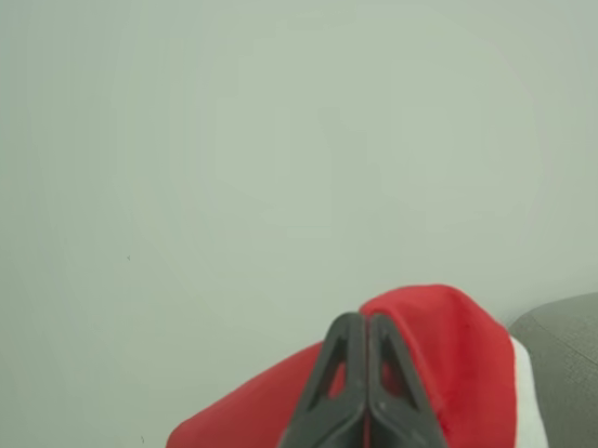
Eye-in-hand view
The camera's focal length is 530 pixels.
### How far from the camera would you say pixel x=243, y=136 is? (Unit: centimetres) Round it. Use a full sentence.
Along the camera's viewing axis, pixel x=243, y=136 is 63 cm out.

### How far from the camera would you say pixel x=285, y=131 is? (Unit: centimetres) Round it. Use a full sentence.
Along the camera's viewing axis, pixel x=285, y=131 is 64 cm out.

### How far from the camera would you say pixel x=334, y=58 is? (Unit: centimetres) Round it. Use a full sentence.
Along the camera's viewing axis, pixel x=334, y=58 is 63 cm out.

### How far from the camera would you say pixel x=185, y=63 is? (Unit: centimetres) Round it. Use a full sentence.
Along the camera's viewing axis, pixel x=185, y=63 is 59 cm out.

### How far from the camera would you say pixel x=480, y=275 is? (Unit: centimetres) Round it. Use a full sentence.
Along the camera's viewing axis, pixel x=480, y=275 is 76 cm out.

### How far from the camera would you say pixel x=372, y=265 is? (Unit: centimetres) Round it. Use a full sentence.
Along the camera's viewing axis, pixel x=372, y=265 is 71 cm out.

